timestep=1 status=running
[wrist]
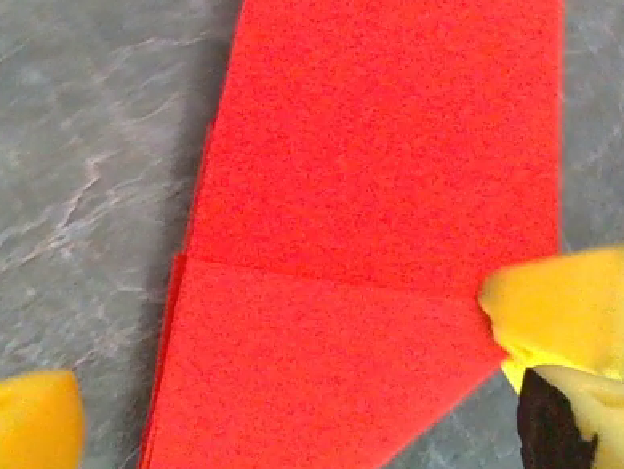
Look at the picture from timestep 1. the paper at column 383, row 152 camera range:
18 cm
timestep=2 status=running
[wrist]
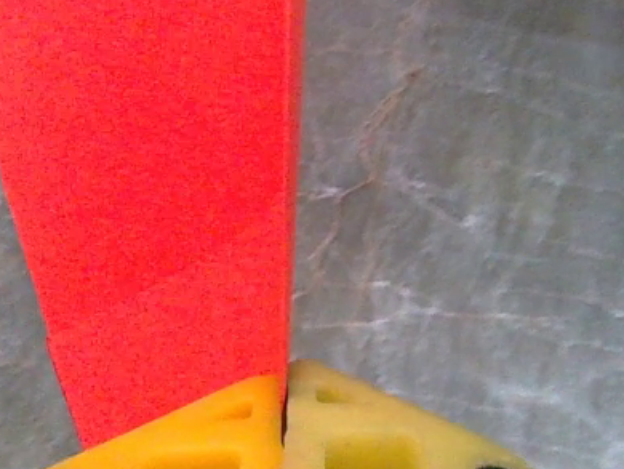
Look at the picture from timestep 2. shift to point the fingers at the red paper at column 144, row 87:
Left by 3 cm, up by 3 cm
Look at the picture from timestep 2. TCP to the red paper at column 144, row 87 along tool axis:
7 cm
